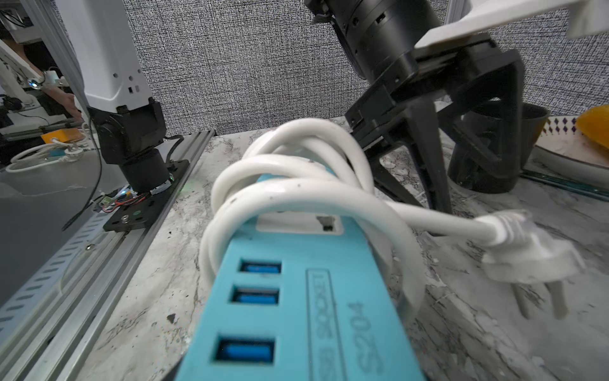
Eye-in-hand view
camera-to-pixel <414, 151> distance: 124 millimetres.
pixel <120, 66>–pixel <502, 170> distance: 430 millimetres.
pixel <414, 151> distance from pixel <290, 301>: 110 millimetres.
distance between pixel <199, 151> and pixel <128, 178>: 206 millimetres.
